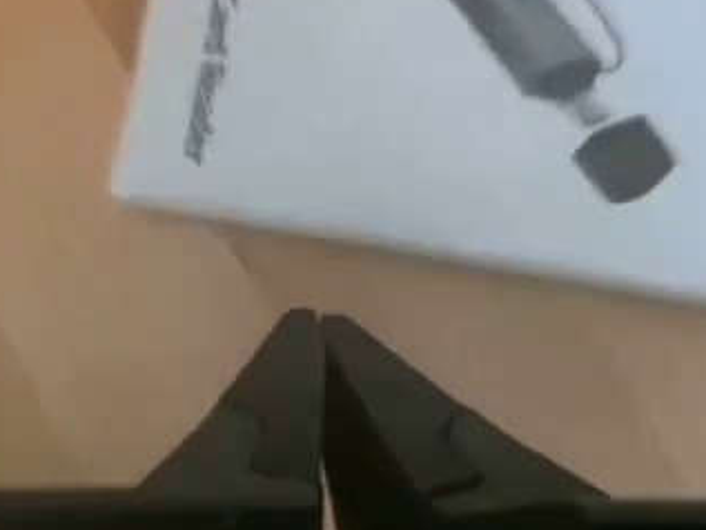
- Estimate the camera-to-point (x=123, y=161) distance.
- 4.9 inches
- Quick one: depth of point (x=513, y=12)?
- 5.0 inches
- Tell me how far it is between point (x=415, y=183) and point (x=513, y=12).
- 1.3 inches
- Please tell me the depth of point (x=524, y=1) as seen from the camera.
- 5.0 inches
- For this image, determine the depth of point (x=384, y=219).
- 4.9 inches
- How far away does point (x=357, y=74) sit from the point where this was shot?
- 4.9 inches
